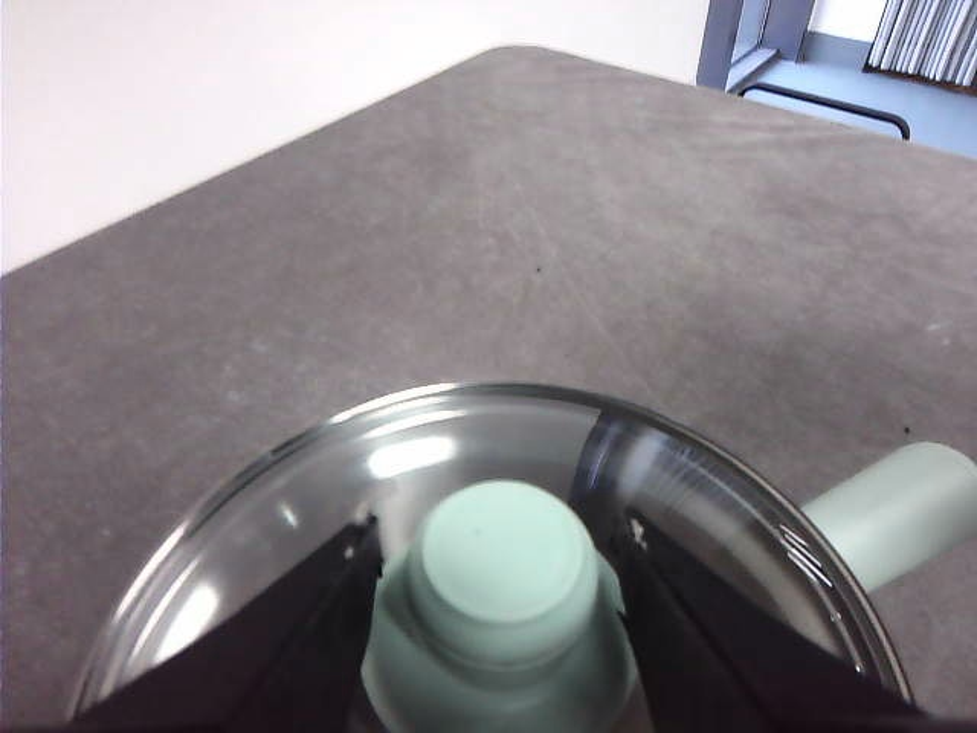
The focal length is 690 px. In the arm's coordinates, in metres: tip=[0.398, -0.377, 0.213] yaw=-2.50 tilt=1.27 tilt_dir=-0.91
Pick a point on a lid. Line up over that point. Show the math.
Lid: pixel (399, 451)
Where the gripper would land: (505, 534)
Offset right in the image ~ -0.031 m
Offset up in the image ~ 0.058 m
Image right, in the arm's axes = (cos(yaw), sin(yaw)) = (cos(-2.50), sin(-2.50)) = (-0.801, -0.598)
Image up, in the arm's axes = (-sin(yaw), cos(yaw)) = (0.598, -0.801)
Move = offset right * image right + offset up * image up = -0.031 * (-0.801, -0.598) + 0.058 * (0.598, -0.801) = (0.060, -0.028) m
Target = tip + move = (0.398, -0.377) + (0.060, -0.028) = (0.458, -0.405) m
Length of the move = sqrt(0.060**2 + (-0.028)**2) = 0.066 m
Lined up before the move (within 0.02 m)? 0.066 >= 0.02, so no
